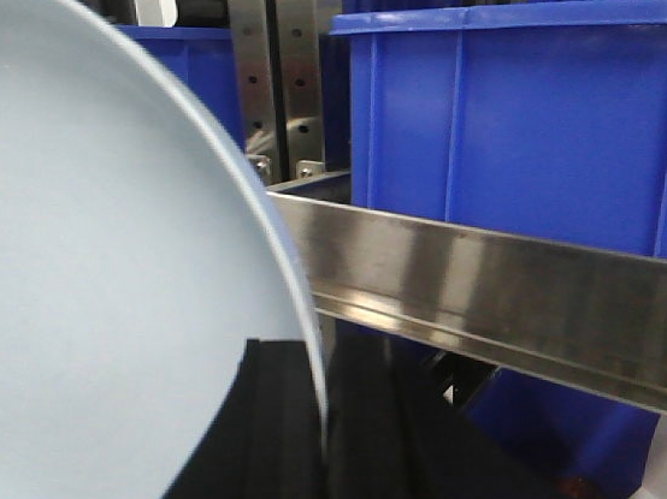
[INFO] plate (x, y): (78, 261)
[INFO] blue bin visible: Y
